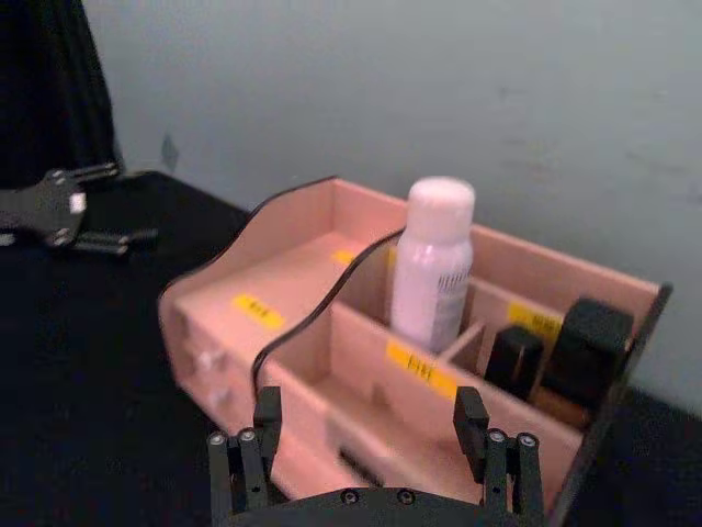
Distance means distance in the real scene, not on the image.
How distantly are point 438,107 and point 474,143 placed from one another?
0.163 ft

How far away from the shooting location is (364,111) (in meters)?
0.467

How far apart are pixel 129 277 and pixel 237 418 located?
10.55 inches

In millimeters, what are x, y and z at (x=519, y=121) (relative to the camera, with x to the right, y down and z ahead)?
(145, -121, 364)

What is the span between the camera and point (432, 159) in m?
0.434

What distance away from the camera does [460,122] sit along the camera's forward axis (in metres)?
0.400

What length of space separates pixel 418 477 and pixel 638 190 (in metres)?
0.275

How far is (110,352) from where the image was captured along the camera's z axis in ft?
1.285

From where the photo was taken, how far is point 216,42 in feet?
1.935

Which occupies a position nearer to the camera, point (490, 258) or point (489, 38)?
point (490, 258)

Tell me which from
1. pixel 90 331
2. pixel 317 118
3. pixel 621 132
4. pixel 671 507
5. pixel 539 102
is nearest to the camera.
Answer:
pixel 671 507

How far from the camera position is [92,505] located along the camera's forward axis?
0.272m

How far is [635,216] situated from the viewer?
1.090 feet

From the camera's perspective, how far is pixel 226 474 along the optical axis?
0.405ft

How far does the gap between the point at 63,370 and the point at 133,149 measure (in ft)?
2.135

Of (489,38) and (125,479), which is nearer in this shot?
(125,479)

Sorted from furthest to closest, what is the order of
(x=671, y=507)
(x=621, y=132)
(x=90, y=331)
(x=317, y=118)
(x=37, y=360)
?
1. (x=317, y=118)
2. (x=90, y=331)
3. (x=37, y=360)
4. (x=621, y=132)
5. (x=671, y=507)

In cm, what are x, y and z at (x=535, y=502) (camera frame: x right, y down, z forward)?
(5.1, 6.4, 11.5)

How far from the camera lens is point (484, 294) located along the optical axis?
0.889ft

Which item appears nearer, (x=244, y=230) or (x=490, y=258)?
(x=490, y=258)

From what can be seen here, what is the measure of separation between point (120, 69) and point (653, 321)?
914 mm

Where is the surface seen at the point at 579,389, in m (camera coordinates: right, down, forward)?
(0.112, 0.061, 0.208)

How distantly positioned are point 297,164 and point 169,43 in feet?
1.026
